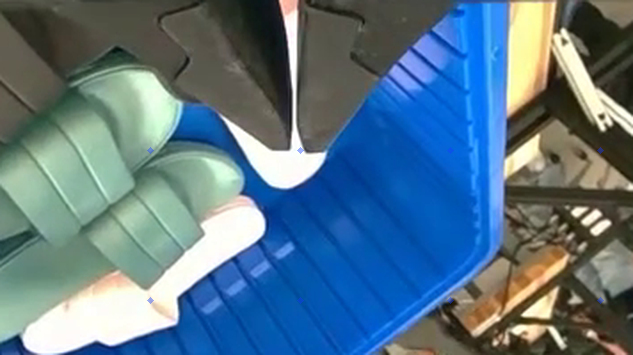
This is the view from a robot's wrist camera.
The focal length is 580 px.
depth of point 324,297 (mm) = 582
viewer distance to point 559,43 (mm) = 759
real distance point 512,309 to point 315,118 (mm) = 1833
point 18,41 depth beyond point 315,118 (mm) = 237
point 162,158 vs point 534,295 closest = point 162,158
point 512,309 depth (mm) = 1765
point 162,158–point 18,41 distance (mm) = 164
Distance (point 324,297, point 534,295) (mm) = 1402
